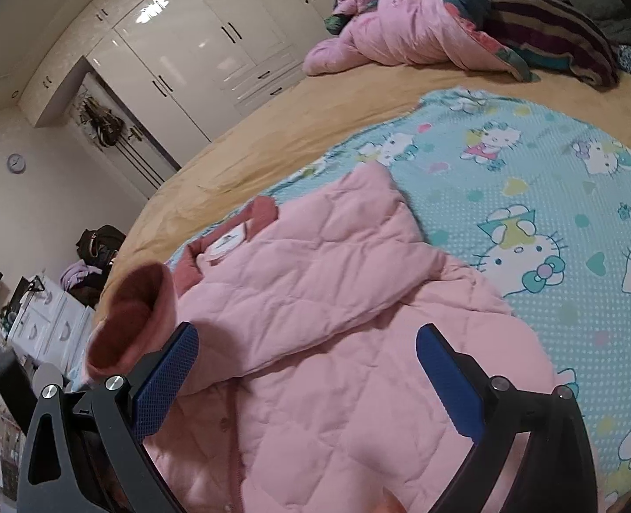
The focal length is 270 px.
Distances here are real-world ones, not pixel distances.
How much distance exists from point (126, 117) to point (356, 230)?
117.80 inches

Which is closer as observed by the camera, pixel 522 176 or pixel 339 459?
pixel 339 459

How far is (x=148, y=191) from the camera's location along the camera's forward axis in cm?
285.1

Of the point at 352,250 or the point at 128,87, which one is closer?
the point at 352,250

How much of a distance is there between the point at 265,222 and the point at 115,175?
3.398m

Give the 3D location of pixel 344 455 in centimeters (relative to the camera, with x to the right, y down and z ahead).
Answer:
(2.2, 14.4, 15.5)

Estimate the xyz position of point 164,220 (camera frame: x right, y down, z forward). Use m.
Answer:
(-0.576, -0.135, 0.909)

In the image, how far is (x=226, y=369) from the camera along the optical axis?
0.813 feet

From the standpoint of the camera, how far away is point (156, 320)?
0.197 meters

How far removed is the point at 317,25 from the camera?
1.828 m

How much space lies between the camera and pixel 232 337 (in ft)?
0.856

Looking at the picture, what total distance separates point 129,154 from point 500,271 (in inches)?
134.23

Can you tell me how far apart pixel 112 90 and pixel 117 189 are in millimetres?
1345

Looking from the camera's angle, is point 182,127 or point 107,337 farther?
point 182,127

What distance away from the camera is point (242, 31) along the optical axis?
5.594 feet

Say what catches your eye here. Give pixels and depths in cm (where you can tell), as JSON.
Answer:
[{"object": "cartoon-print blanket", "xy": [550, 208]}, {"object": "tan bedspread", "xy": [288, 138], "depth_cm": 73.3}]

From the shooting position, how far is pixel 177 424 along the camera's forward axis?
0.250 m

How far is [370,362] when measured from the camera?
7.85 inches
